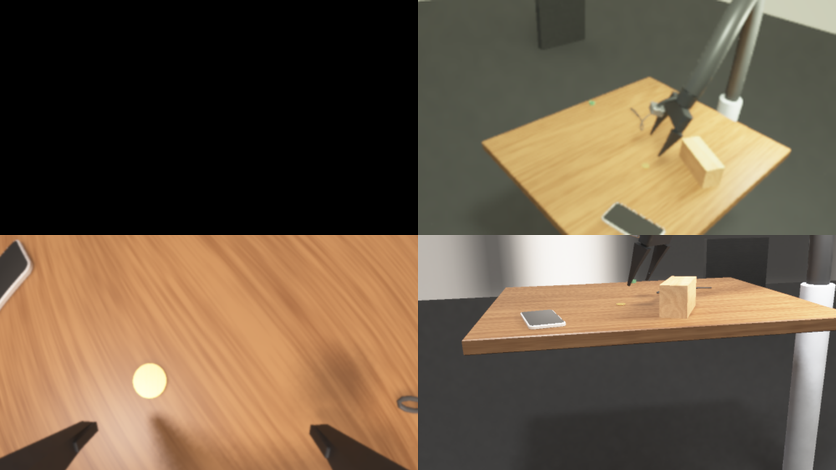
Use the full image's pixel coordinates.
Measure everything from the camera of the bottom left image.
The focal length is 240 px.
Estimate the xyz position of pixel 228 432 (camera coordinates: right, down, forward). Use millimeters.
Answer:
(13, 52, 154)

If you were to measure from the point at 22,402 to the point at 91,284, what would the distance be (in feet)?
0.396

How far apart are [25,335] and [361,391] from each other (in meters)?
0.287

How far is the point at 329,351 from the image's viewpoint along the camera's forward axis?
0.532ft

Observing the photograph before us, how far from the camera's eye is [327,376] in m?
0.158

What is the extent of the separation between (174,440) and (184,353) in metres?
0.060

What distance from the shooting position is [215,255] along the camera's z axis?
7.35 inches

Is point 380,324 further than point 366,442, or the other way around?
point 380,324

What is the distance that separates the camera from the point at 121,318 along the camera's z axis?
0.178 meters

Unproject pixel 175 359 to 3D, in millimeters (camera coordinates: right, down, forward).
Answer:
(-23, 5, 167)

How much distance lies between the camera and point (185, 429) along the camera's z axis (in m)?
0.156

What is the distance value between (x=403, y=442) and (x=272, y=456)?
112 mm

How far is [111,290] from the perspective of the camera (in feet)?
0.606

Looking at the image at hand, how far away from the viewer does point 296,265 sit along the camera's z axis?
0.181m

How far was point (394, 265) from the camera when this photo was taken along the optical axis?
0.583 feet
